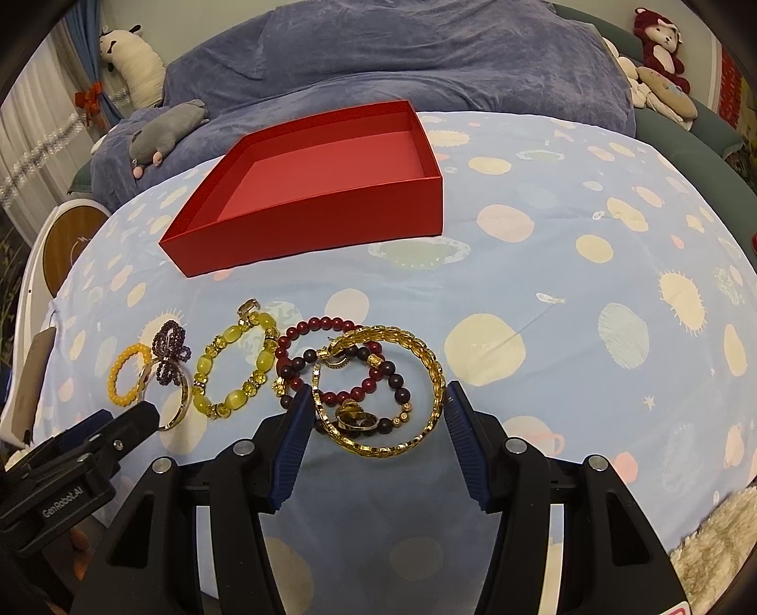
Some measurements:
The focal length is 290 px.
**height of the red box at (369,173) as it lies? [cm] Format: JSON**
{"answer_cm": 5.0}

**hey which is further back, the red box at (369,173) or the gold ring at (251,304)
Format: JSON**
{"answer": "red box"}

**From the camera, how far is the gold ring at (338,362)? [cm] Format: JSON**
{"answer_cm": 16.6}

